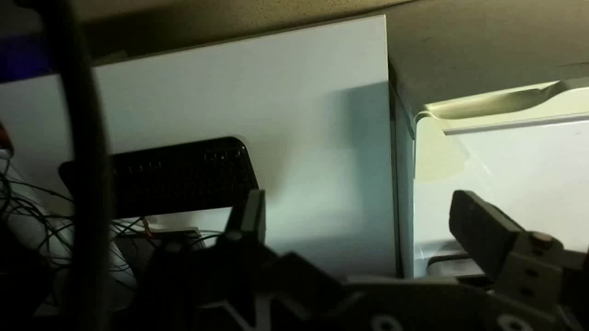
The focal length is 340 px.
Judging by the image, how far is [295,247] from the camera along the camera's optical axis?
0.850 metres

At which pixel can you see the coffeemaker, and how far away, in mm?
(456, 267), 588 mm

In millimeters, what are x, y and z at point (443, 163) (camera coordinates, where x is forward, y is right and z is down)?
(509, 224, -3)

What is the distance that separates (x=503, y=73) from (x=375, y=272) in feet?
1.807

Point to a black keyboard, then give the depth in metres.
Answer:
(184, 177), 0.752 metres

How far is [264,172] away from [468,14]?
0.682 m

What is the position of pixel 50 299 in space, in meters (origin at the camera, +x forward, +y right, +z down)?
(1.050, -0.759, 0.419)

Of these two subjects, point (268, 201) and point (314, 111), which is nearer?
point (314, 111)

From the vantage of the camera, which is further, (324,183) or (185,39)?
(185,39)

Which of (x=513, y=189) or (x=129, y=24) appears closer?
(x=513, y=189)

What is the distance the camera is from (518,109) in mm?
474

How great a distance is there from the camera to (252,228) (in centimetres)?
12.3

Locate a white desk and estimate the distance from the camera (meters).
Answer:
[285,91], 0.638 meters

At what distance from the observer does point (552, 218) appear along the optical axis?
53.9cm

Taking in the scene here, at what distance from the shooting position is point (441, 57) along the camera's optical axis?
25.61 inches

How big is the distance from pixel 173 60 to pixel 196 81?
0.055 meters

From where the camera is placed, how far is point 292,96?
2.101 feet

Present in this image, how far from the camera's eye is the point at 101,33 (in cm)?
123.5

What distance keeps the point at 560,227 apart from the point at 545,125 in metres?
0.190

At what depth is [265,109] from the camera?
662 millimetres
